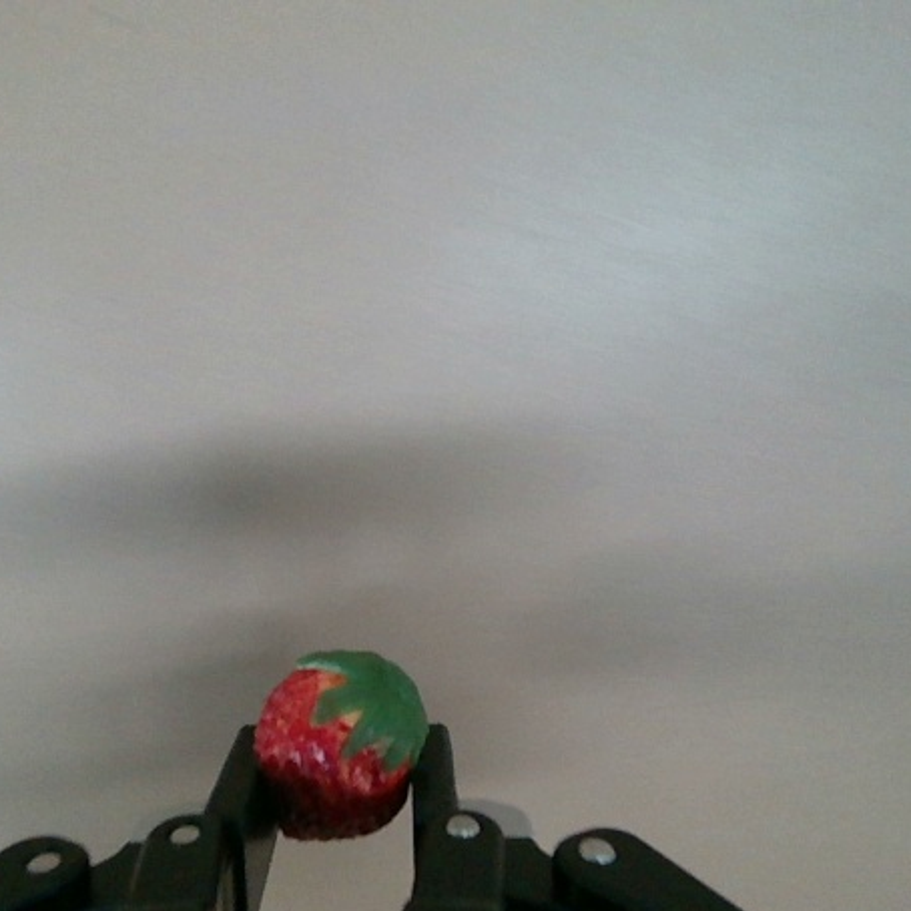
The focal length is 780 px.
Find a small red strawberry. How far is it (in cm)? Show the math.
Pixel: (342, 727)
Opposite edges: (341, 651), (341, 837)
Span in the image = 837 - 651 = 186 px
Actual span ≈ 3.3 cm
Distance from the camera = focal length * actual span / span in the image = 780 * 3.3 / 186 = 13.8 cm
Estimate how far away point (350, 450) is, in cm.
22.4
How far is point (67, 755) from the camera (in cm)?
24.5
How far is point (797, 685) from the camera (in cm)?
22.7
